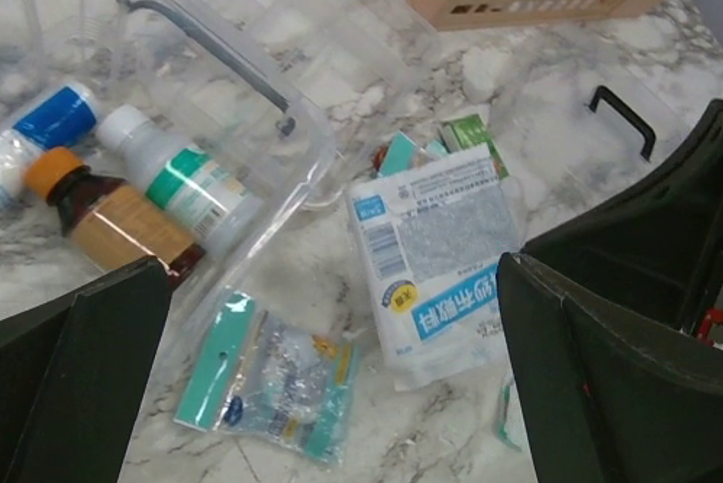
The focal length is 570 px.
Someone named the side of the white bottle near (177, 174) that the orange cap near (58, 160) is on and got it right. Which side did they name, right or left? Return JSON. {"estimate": "left"}
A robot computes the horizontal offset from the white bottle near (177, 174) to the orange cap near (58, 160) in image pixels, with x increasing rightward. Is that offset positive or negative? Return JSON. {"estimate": "negative"}
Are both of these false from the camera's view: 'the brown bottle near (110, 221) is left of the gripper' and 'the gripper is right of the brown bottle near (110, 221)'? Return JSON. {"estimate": "no"}
